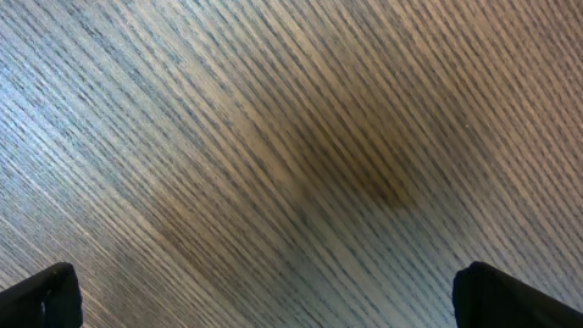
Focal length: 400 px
Tell me the distance between the camera and the point at 142,312. In metres, please. Number only.
Answer:
0.128
Straight-line distance, the point at 260,28 to the point at 262,199? In metres, please. Number only.
Answer:
0.049
Depth of the point at 139,143 from the viewer? In metres, please. Number only.
Answer:
0.113
Tell me the distance between the camera and the point at 262,199. In metres, please. Number only.
Answer:
0.118
How far is the point at 479,165 from where the picture was taken? In metres, please. Number only.
Answer:
0.117
If I'm looking through this camera, how far away is the point at 64,9? In metres, please. Number only.
Answer:
0.103
Along the viewing direction, how far away is the point at 577,170? In metres, please. Number only.
Answer:
0.118
